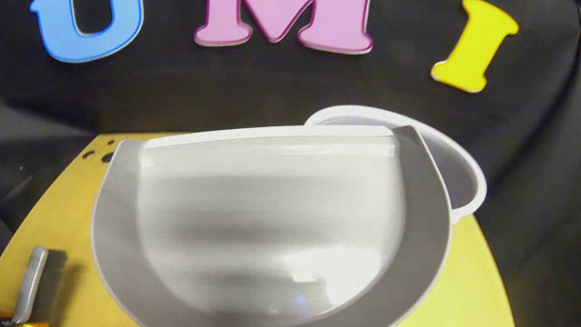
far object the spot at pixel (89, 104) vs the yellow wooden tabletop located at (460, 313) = spot at pixel (89, 104)
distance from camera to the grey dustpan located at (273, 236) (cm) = 15.5
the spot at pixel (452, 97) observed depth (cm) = 60.6
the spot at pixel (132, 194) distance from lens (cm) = 15.8
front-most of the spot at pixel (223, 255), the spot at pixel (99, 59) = spot at pixel (223, 255)
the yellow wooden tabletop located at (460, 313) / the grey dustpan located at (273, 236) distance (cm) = 45.3
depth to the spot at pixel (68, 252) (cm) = 38.3
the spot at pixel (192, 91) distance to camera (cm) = 63.1
